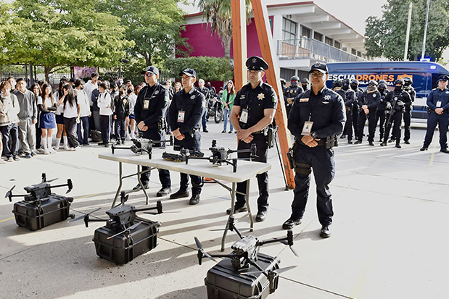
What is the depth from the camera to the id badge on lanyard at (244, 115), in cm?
459.8
